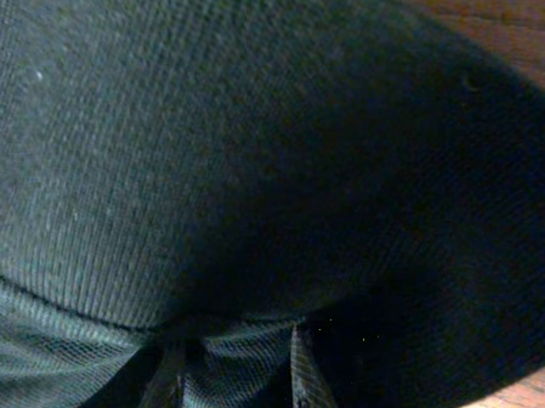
lateral move to align with the black garment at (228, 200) (inches; positive means right): -0.1
the black garment depth value (inches): 3.3
